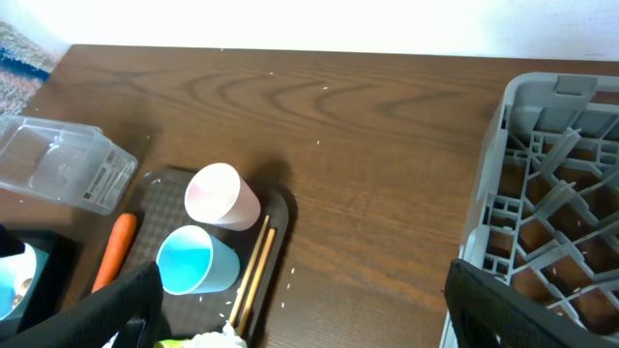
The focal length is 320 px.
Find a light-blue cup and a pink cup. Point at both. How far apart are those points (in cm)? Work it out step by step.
Light-blue cup: at (198, 264), depth: about 40.6 cm
Pink cup: at (222, 203), depth: about 40.5 cm
Difference across the image: about 8.5 cm
Depth difference = 40.6 - 40.5 = 0.1 cm
Total distance = sqrt(difference across the image^2 + depth difference^2) = sqrt(8.5^2 + 0.1^2) = 8.5 cm
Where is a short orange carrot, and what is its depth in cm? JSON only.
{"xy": [123, 230], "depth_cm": 48.4}
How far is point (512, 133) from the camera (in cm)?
36.5
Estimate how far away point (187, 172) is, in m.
0.523
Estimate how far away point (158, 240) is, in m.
0.485
